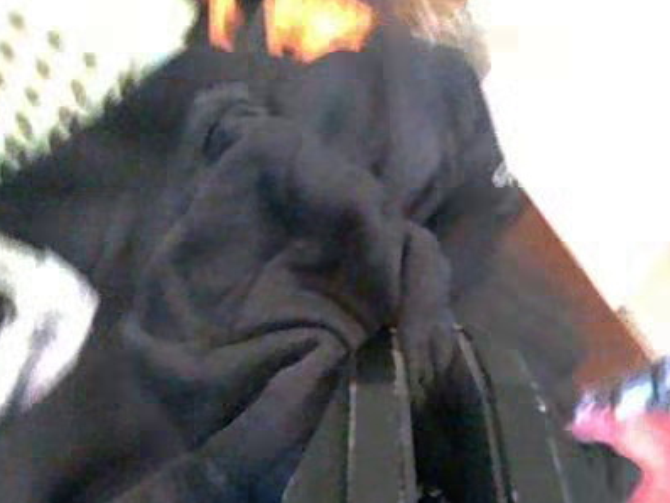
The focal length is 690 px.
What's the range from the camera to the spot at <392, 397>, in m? 0.081
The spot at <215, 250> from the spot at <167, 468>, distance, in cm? 3.6
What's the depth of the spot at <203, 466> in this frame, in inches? 4.0
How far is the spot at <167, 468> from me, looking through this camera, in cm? 10.5
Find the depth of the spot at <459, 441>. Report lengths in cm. 8.5
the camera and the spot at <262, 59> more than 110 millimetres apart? Yes
